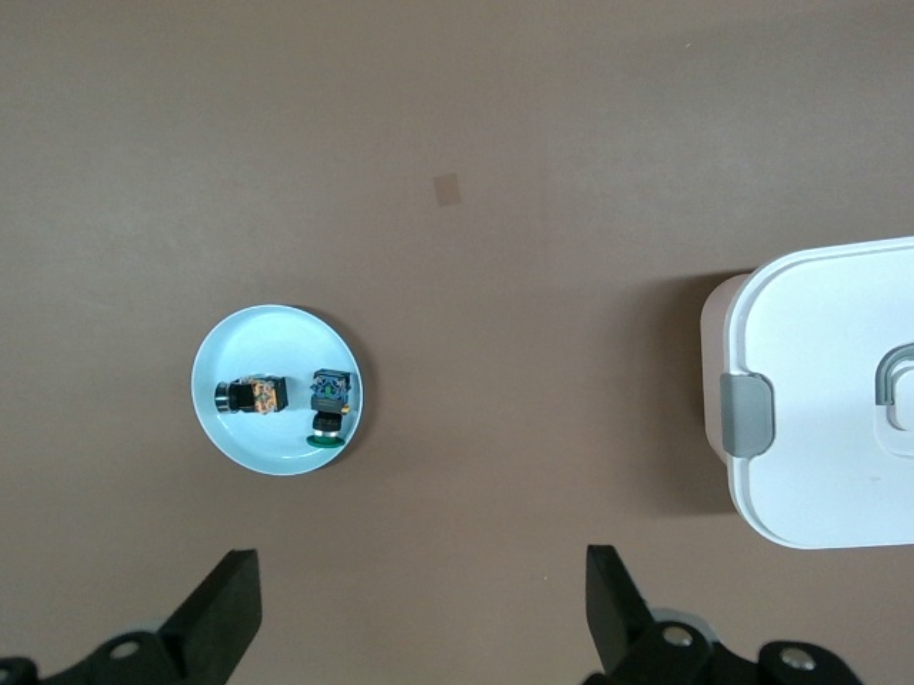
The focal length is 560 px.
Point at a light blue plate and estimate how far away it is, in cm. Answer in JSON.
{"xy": [267, 338], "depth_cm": 58.7}
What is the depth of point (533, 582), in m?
0.617
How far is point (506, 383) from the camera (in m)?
0.583
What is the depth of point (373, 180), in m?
0.559
